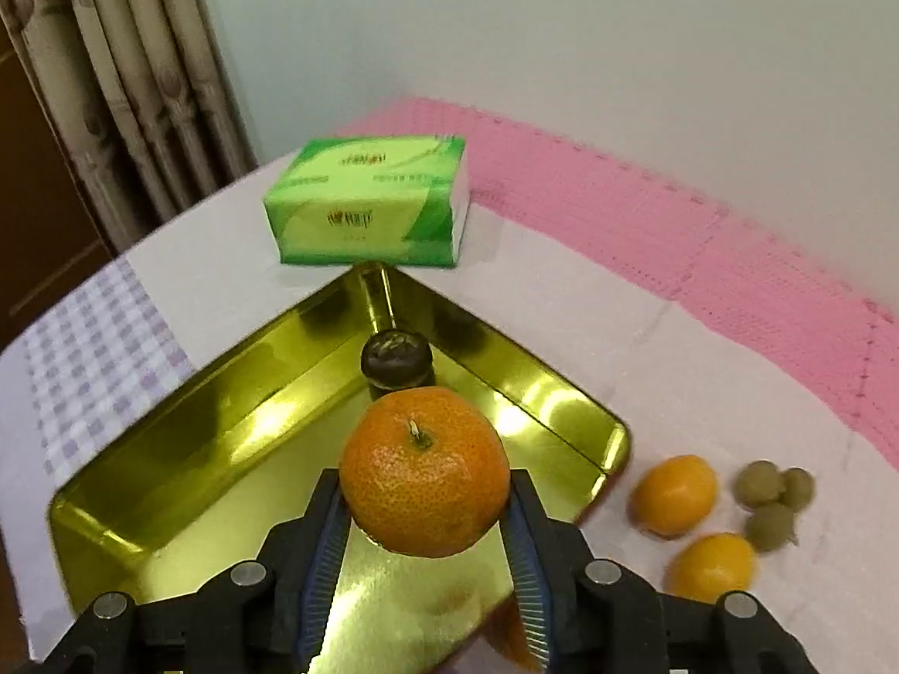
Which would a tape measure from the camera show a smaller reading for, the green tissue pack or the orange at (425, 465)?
the orange
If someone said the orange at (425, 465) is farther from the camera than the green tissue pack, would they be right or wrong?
wrong
